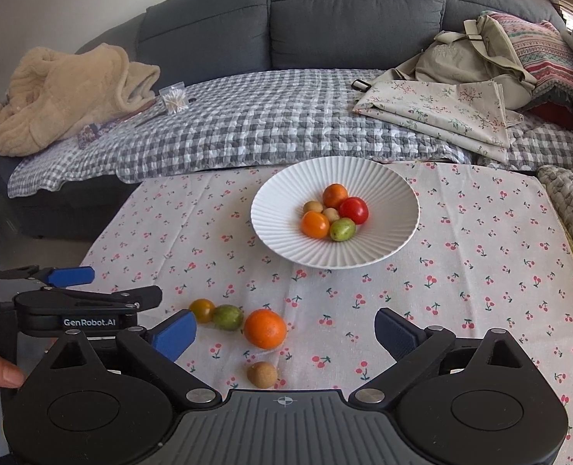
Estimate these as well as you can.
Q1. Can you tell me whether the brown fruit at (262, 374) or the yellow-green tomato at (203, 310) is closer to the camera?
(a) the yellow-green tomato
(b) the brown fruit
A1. b

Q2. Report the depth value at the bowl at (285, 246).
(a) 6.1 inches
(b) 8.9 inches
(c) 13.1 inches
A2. c

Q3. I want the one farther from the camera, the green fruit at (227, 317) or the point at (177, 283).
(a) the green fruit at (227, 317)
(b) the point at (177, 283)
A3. b

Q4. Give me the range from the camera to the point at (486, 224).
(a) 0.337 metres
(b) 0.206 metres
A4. a

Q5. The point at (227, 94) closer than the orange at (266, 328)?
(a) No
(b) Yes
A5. a

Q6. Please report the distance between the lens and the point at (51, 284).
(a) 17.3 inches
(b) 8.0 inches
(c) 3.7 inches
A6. b

